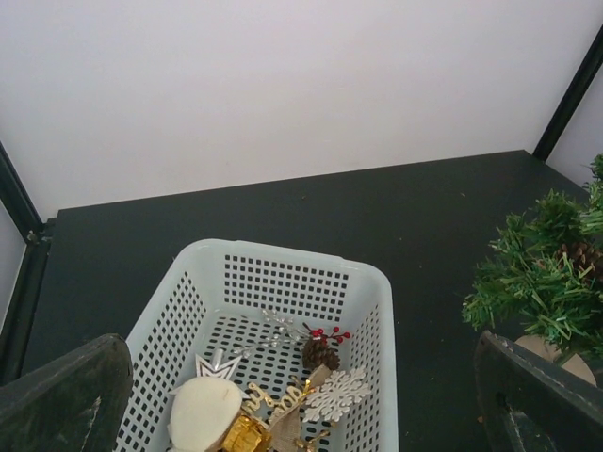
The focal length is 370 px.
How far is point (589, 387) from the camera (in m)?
0.07
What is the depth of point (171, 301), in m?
0.43
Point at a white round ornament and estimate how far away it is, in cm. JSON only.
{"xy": [203, 414], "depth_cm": 38.1}
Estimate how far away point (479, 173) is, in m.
0.86
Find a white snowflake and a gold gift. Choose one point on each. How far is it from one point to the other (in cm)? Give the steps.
White snowflake: pixel (338, 395), depth ≈ 38.9 cm
Gold gift: pixel (243, 435), depth ≈ 35.7 cm
Gap in the image plane ≈ 9.9 cm
Depth gap = 38.9 − 35.7 = 3.2 cm
Distance = √(gap in the image plane² + depth gap²) = √(9.9² + 3.2²) = 10.4 cm
